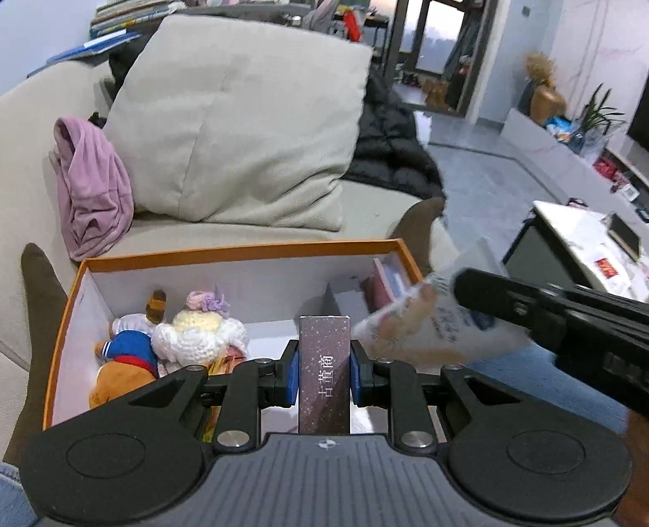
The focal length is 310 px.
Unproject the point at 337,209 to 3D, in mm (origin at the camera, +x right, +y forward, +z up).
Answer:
(19, 453, 79)

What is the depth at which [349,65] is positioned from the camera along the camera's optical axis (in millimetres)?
488

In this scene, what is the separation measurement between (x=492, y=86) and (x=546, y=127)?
0.615 metres

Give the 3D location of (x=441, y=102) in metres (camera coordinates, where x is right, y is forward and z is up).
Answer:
(1.127, 2.594, 1.565)

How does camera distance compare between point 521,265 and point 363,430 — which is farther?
point 521,265

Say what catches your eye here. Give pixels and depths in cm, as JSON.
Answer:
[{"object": "large cushion", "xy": [241, 118], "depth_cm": 40.7}, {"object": "packet", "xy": [433, 333], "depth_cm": 14.5}, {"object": "orange storage box", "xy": [241, 251], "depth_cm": 25.3}, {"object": "dark purple box", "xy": [324, 370], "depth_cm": 12.5}, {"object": "pink cloth", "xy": [91, 194], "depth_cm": 32.5}, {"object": "black jacket", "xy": [387, 140], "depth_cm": 57.2}]

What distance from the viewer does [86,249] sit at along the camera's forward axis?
0.358 meters

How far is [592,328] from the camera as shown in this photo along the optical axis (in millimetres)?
67

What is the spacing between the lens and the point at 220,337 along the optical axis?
0.234 m

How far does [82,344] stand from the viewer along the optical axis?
195mm

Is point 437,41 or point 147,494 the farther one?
point 437,41

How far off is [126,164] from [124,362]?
0.990 feet

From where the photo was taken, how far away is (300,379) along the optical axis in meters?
0.123

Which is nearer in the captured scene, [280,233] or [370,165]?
[280,233]

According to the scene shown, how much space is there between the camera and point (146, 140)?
0.376 m

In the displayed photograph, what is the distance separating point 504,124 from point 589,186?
1.143 meters

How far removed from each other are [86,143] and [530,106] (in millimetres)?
2829

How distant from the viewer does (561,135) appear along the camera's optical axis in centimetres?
170.0
